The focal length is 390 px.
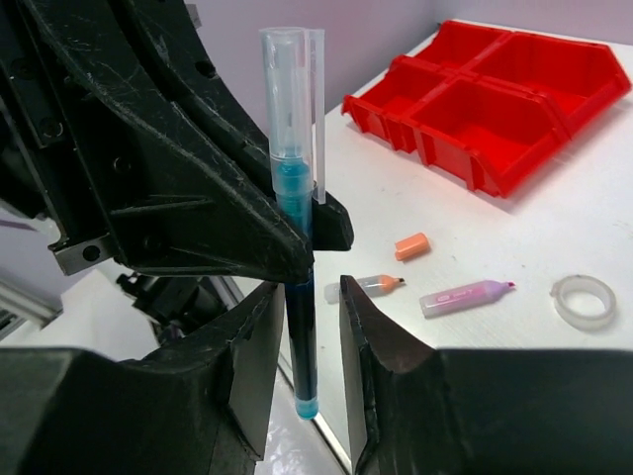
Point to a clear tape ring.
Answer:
[584, 301]

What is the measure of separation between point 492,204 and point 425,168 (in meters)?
0.123

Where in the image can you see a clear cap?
(293, 188)

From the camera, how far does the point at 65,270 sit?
140mm

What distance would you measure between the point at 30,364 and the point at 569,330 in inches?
17.53

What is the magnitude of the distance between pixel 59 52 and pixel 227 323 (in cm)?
9.4

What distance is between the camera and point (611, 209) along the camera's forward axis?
0.440 m

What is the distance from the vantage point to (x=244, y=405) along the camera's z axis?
0.266ft

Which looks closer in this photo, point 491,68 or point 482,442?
point 482,442

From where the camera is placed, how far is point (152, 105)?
117 mm

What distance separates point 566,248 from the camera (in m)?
0.432

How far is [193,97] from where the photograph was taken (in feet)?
0.415

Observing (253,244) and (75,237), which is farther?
(75,237)

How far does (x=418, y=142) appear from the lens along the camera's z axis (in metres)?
0.566

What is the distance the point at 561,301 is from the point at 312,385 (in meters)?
0.336

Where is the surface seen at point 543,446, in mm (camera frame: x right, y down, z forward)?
(17, 16, 29)

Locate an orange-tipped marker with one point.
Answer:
(371, 285)

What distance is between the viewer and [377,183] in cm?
60.8

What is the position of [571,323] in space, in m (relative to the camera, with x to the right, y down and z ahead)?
(0.244, 0.088, 0.381)

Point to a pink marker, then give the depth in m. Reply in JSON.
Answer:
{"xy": [465, 297], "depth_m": 0.429}

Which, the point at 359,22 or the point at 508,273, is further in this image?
the point at 359,22
